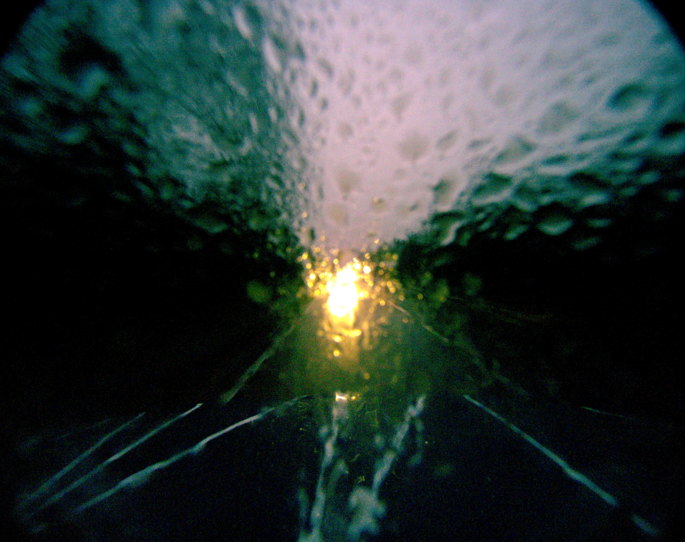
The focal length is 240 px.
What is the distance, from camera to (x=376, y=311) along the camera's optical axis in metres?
9.55

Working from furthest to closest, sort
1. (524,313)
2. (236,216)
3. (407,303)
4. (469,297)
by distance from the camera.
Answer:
(236,216), (469,297), (407,303), (524,313)

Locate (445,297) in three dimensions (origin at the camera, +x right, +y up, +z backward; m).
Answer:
(5.89, -1.34, -13.85)

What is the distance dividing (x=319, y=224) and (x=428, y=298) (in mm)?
10643

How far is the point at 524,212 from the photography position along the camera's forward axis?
25.2 m

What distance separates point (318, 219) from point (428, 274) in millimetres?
20529

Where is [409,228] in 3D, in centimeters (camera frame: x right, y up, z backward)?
(1410, 970, -5154)

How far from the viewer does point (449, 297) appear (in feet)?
43.2

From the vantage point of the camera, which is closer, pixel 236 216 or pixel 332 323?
pixel 332 323

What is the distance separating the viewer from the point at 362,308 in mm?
10601

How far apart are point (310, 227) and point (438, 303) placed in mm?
11064

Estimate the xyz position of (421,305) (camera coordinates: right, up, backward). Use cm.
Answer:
(344, -142, -1068)

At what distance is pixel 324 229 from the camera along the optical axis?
775 inches

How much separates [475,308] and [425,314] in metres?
2.58

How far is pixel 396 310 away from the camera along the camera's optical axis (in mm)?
9821

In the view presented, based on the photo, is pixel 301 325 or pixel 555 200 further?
pixel 555 200

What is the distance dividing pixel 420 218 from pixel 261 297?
39.6 meters

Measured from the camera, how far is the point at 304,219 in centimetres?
1823

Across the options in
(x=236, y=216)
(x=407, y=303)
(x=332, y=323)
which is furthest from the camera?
(x=236, y=216)

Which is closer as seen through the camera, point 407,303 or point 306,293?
point 407,303

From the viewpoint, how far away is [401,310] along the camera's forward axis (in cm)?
987

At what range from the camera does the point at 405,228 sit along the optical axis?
51.9 meters

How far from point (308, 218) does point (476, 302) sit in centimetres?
1282
